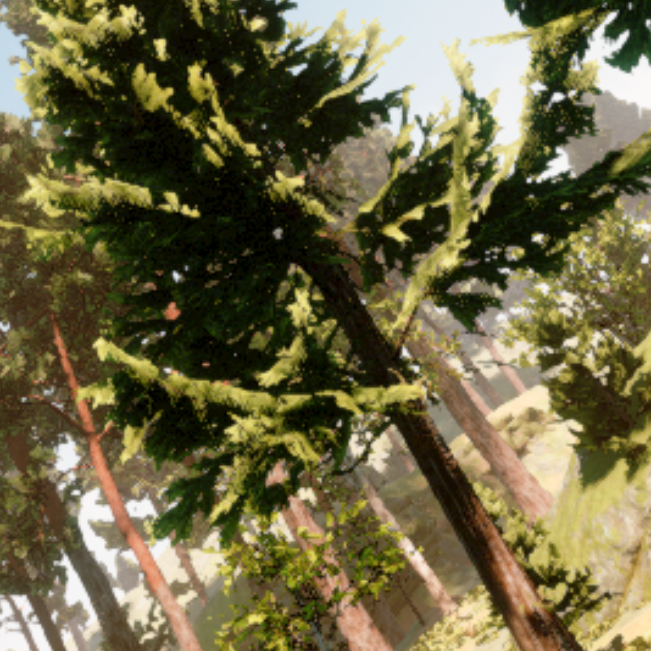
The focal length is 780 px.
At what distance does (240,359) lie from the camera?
9.57 meters

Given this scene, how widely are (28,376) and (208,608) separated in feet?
94.5

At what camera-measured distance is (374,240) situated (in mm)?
8811

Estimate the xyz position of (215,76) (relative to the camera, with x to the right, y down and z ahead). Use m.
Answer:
(-1.18, -2.68, 7.95)

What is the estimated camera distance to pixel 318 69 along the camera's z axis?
9667 mm

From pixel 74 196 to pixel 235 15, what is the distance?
3659 mm

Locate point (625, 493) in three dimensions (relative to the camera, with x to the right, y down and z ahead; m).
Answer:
(6.88, 3.65, 19.69)

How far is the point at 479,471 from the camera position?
2247 inches

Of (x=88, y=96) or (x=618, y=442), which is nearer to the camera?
(x=88, y=96)

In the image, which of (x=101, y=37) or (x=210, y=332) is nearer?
(x=101, y=37)

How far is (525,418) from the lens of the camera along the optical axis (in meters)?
59.3

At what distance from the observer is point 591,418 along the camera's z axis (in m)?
22.1

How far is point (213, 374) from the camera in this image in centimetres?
1001

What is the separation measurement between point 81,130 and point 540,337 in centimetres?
1614

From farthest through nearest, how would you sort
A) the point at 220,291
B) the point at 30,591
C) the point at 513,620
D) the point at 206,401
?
the point at 30,591, the point at 220,291, the point at 513,620, the point at 206,401

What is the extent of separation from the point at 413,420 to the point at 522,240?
201 centimetres

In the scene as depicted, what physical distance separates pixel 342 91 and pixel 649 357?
16952mm

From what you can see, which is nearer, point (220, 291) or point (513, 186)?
point (513, 186)

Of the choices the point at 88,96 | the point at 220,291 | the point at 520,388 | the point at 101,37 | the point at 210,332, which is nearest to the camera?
the point at 101,37

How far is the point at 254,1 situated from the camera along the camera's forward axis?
29.4 feet

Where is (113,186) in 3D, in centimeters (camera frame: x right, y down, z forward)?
(-185, -122, 657)

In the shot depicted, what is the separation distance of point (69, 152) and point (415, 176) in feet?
13.2

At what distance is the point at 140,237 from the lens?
7196mm
